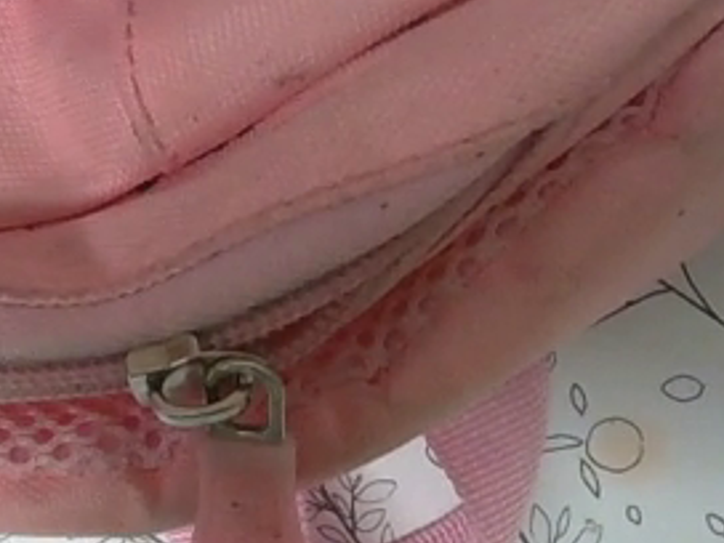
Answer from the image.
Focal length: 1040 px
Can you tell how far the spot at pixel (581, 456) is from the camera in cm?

Maybe 17.3cm.

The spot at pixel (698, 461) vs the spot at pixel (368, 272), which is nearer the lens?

The spot at pixel (368, 272), by the look of it.

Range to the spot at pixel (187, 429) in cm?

Roughly 10.4cm.

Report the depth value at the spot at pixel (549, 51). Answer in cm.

Roughly 9.8cm.

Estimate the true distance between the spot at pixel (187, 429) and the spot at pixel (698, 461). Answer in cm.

Close to 10.1cm.

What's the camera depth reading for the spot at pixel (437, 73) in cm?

The depth is 9.8cm.

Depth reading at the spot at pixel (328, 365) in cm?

It's 11.3cm away.

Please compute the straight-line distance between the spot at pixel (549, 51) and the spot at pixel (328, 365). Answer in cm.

Looks like 4.0cm.

